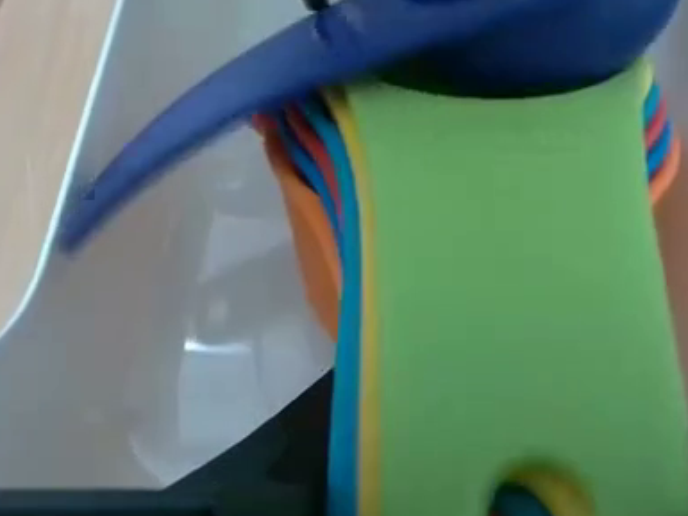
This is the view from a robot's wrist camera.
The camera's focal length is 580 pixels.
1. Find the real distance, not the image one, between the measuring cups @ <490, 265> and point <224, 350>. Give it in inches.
~4.8 in.
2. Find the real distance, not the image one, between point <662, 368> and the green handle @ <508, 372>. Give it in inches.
~0.7 in.
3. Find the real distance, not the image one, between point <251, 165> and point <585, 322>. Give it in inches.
~5.6 in.
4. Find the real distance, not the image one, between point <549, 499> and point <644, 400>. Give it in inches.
~0.6 in.
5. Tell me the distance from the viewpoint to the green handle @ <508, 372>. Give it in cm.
~6.0 cm.
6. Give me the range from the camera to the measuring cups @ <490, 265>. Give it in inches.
~2.5 in.
